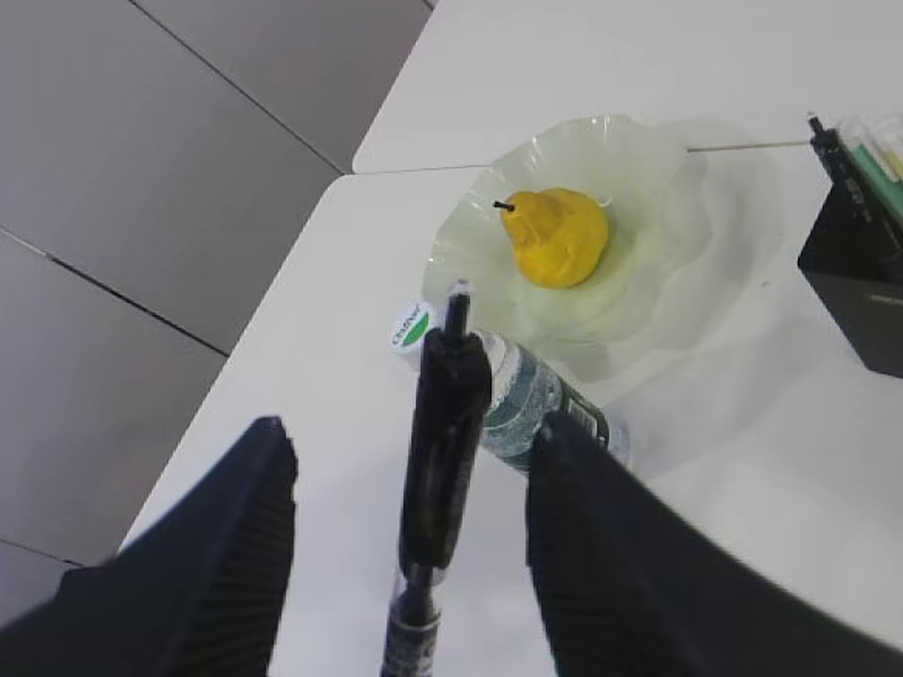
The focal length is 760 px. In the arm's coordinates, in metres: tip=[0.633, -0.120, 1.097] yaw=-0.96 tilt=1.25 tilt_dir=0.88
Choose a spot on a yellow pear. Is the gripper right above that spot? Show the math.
Yellow pear: pixel (557, 227)
Going straight down, the gripper lands at: (433, 453)
Error right in the picture ≈ -0.078 m (measured in the arm's xy plane; from this camera angle, the point appears right of the landing spot)
Error up in the picture ≈ 0.314 m
Picture right, in the arm's axes = (cos(yaw), sin(yaw)) = (cos(-0.96), sin(-0.96)) = (0.574, -0.819)
Picture up, in the arm's axes = (-sin(yaw), cos(yaw)) = (0.819, 0.574)
Move = error right * picture right + error up * picture up = -0.078 * (0.574, -0.819) + 0.314 * (0.819, 0.574) = (0.212, 0.244) m
Target = tip + move = (0.633, -0.120) + (0.212, 0.244) = (0.845, 0.124) m
Length of the move = sqrt(0.212^2 + 0.244^2) = 0.323 m
Lined up (within 0.02 m)? 0.323 >= 0.02, so no
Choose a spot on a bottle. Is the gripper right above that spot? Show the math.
Bottle: pixel (529, 390)
Going straight down, the gripper lands at: (433, 453)
Error right in the picture ≈ -0.091 m (measured in the arm's xy plane; from this camera angle, the point appears right of the landing spot)
Error up in the picture ≈ 0.158 m
Picture right, in the arm's axes = (cos(yaw), sin(yaw)) = (cos(-0.96), sin(-0.96)) = (0.574, -0.819)
Picture up, in the arm's axes = (-sin(yaw), cos(yaw)) = (0.819, 0.574)
Move = error right * picture right + error up * picture up = -0.091 * (0.574, -0.819) + 0.158 * (0.819, 0.574) = (0.077, 0.165) m
Target = tip + move = (0.633, -0.120) + (0.077, 0.165) = (0.710, 0.045) m
Length of the move = sqrt(0.077^2 + 0.165^2) = 0.182 m
Lined up (within 0.02 m)? 0.182 >= 0.02, so no
